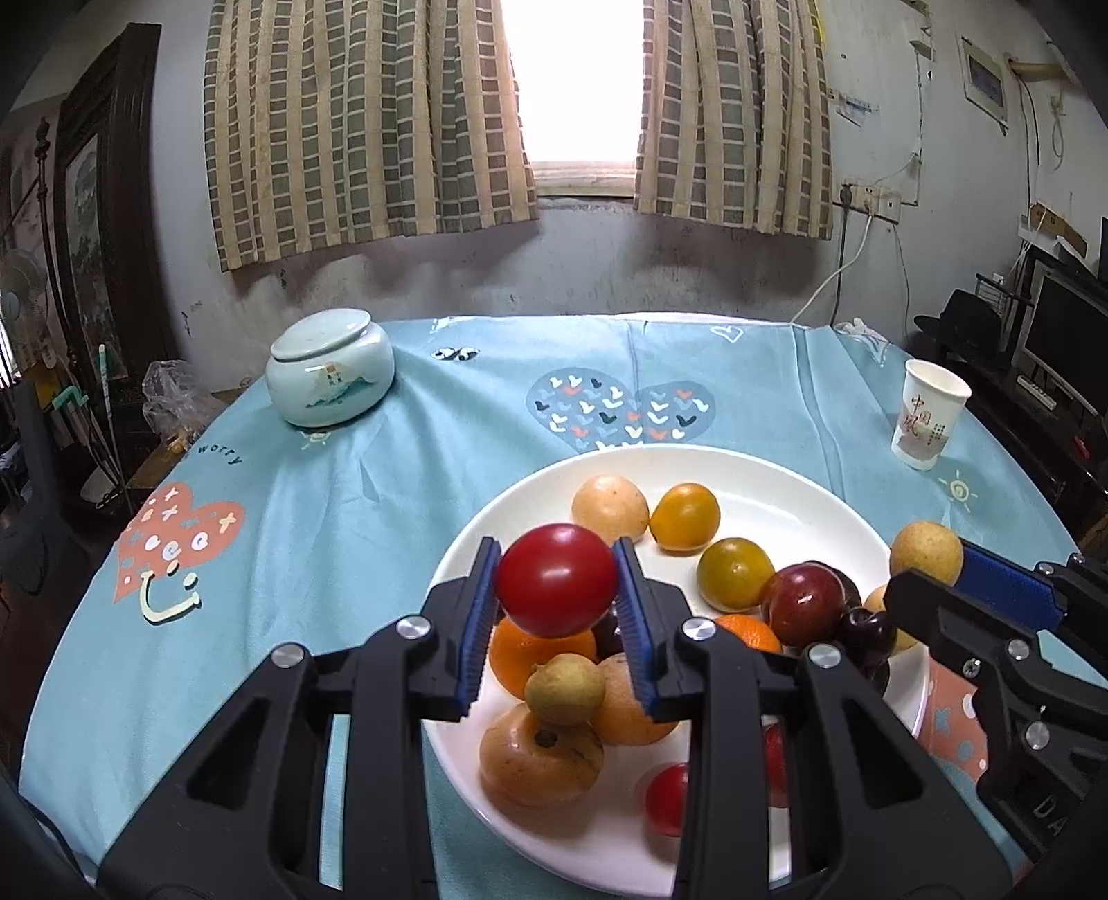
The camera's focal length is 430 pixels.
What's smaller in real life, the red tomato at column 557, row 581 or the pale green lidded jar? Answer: red tomato
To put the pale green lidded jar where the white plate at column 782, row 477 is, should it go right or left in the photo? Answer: right
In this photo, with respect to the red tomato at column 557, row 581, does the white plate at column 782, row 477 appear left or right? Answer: right
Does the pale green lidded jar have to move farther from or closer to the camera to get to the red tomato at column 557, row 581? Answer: closer
